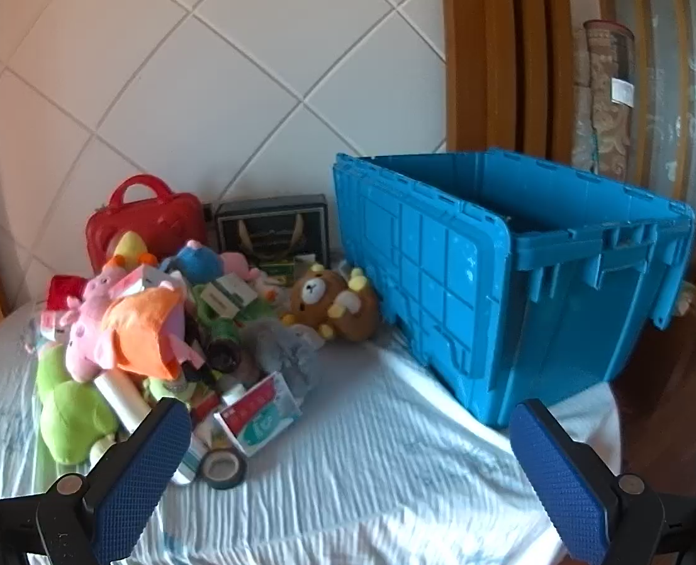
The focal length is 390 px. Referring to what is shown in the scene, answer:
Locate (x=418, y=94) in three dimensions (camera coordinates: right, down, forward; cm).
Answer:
(21.8, -58.2, 109.2)

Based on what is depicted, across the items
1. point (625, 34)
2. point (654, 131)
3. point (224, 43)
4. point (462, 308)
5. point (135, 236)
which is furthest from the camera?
point (654, 131)

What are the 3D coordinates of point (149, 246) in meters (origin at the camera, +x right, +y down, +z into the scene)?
(-0.443, -0.080, 0.787)

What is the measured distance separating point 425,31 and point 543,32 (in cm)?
39.7

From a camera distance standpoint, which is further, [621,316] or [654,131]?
[654,131]

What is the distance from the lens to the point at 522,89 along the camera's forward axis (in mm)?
1049

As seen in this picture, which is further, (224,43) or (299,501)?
(224,43)

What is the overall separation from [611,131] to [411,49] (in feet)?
2.67

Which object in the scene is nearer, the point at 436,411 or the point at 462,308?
the point at 462,308

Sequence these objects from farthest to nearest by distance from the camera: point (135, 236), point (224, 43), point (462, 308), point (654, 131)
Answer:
point (654, 131) → point (224, 43) → point (135, 236) → point (462, 308)

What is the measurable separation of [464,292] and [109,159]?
999mm

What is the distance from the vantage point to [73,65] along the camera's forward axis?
74.8 cm

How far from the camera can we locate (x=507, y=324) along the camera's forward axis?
1.179 feet

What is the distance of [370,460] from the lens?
0.46m

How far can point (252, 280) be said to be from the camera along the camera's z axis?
839 millimetres

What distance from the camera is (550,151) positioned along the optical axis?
1.16 m

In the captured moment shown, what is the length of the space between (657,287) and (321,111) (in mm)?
937

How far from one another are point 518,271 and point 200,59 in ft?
3.20

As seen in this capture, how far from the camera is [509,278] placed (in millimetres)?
324

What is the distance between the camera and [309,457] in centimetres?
46.4

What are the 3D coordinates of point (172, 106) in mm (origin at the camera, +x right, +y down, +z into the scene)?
(-475, -478, 901)

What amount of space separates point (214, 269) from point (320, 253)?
293 millimetres

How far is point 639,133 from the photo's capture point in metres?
1.19
